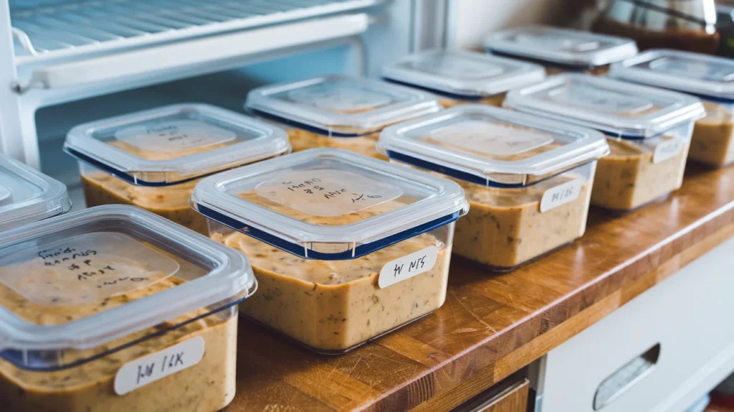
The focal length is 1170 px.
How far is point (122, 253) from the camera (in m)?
0.712
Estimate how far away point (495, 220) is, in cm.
83.8
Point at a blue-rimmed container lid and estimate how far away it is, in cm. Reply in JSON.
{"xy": [328, 202], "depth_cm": 76.8}
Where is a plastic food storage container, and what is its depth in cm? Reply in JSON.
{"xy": [337, 242], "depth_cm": 71.0}
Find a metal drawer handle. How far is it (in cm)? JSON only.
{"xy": [625, 377], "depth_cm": 98.3}
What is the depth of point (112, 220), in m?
0.741
